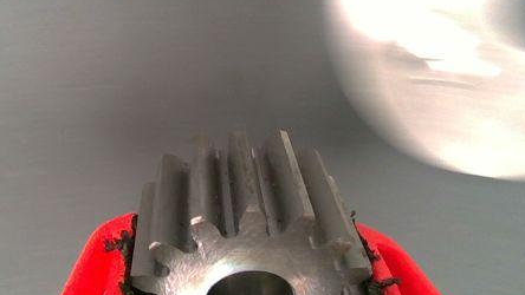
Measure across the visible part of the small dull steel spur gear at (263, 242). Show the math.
Physical size ≈ 3.8 cm
Edges: (134, 285), (347, 215)
Apparent size = √((347 - 134)² + (285 - 215)²) = 224 px
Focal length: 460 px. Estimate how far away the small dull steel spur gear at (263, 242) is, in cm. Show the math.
Distance from the camera = focal length × physical size / apparent size = 460 × 3.8 / 224 = 7.8 cm
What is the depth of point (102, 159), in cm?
15.6
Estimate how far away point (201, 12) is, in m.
0.136
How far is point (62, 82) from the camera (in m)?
0.143
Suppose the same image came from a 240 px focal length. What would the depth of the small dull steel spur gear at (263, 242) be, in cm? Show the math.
Distance from the camera = focal length × physical size / apparent size = 240 × 3.8 / 224 = 4.1 cm
